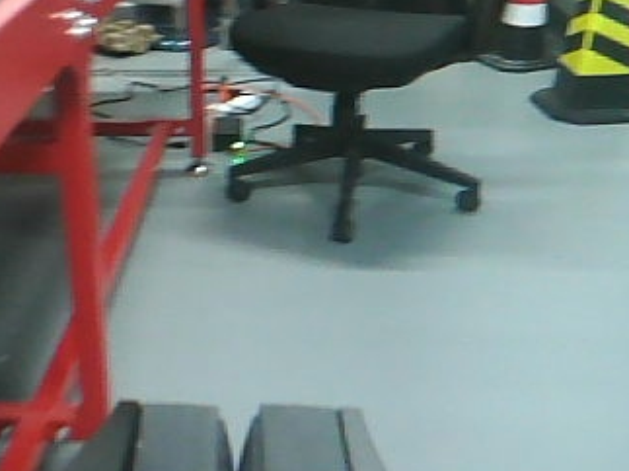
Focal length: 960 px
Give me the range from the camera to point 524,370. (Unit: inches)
Point 524,370 sits about 70 in away.

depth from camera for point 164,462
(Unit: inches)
Looks like 4 in.

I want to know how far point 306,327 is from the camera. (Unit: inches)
The camera is 75 in from point 306,327.

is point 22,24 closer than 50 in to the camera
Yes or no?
Yes.

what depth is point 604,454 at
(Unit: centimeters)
The camera is 157 cm from point 604,454.

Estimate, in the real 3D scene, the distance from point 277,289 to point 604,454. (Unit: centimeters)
Best guess: 74 cm.

